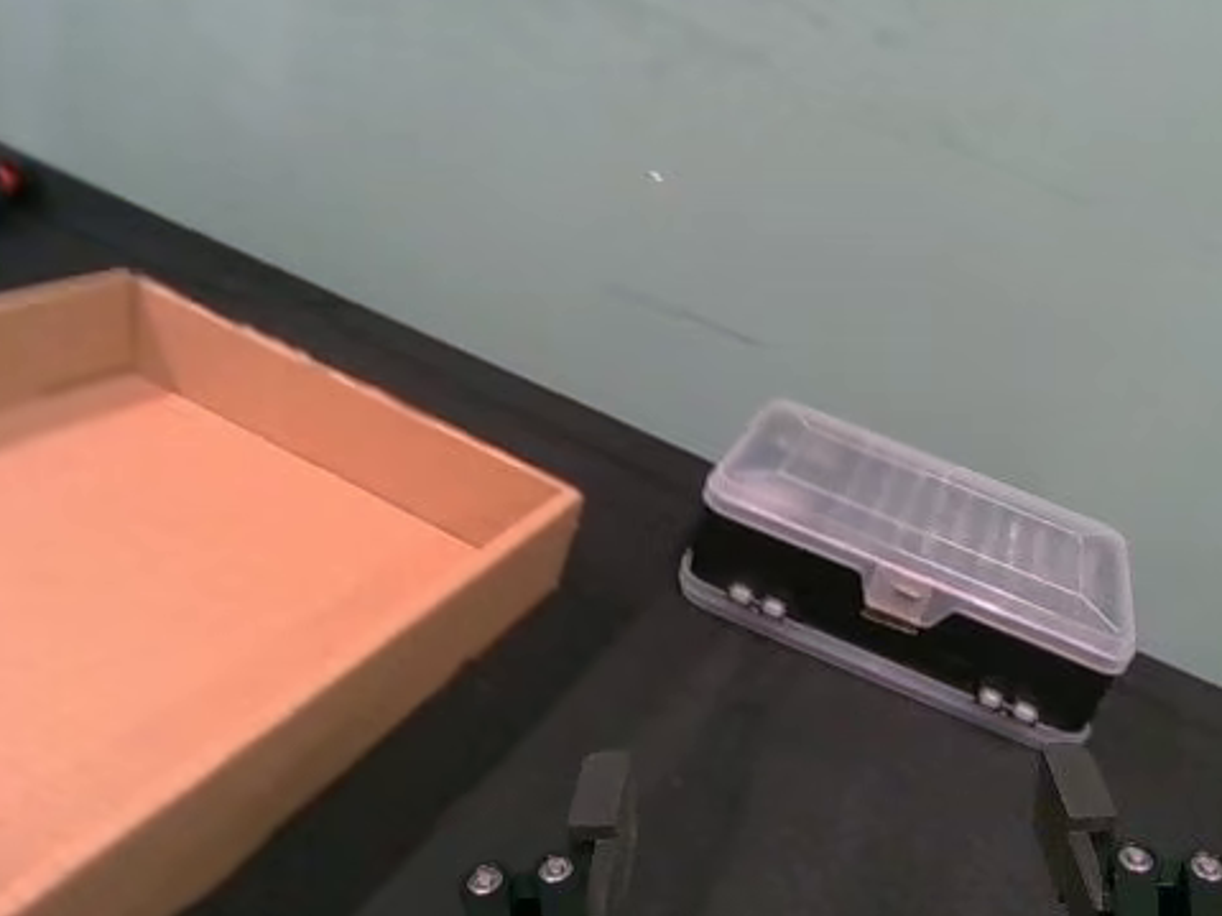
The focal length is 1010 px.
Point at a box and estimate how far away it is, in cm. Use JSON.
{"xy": [873, 554], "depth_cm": 34.1}
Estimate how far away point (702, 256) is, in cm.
73.1
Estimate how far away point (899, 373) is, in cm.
70.9
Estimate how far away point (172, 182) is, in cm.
89.3
